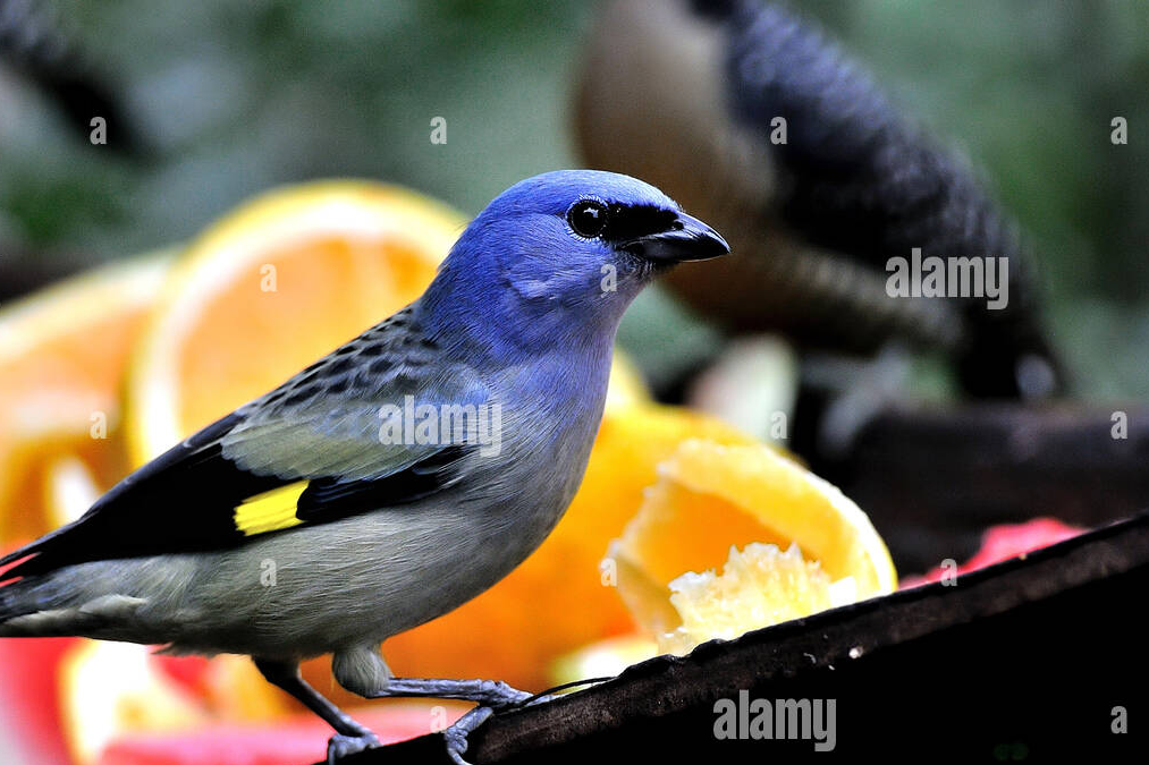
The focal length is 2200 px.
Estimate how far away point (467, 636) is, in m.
0.34
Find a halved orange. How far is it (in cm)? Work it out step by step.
Pixel: (278, 298)
Endpoints: (131, 400), (425, 197)
Size in pixels = √((425 - 131)² + (400 - 197)²) = 357 px
True size ≈ 6.2 cm
Depth = focal length × true size / size in pixels = 2200 × 6.2 / 357 = 38.2 cm
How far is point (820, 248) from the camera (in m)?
0.52
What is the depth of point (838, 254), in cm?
52.5
